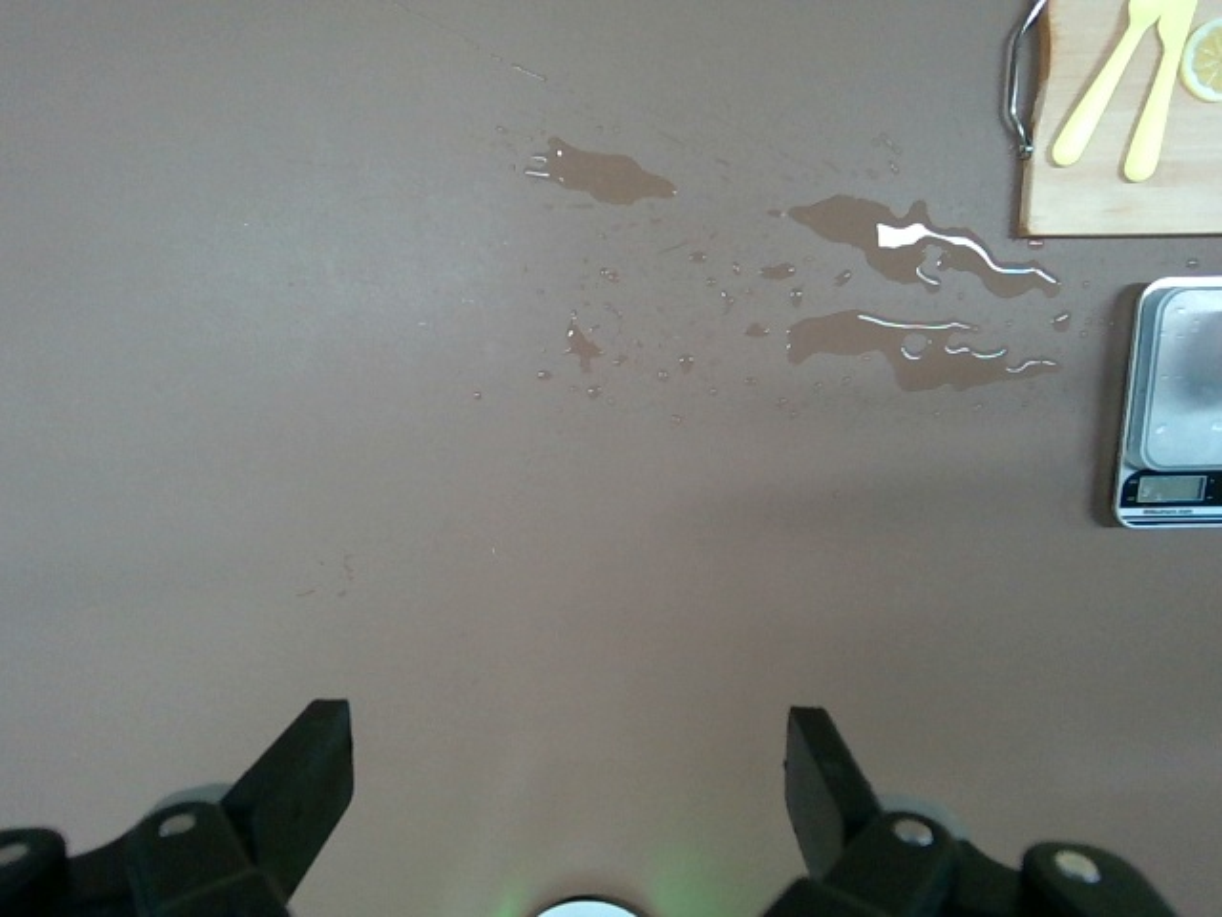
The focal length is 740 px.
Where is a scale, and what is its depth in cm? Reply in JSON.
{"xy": [1169, 469], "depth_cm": 58.7}
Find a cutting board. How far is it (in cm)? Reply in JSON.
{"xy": [1083, 199], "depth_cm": 56.5}
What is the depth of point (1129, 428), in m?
0.59
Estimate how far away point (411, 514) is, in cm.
63.0
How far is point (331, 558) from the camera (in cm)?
63.7
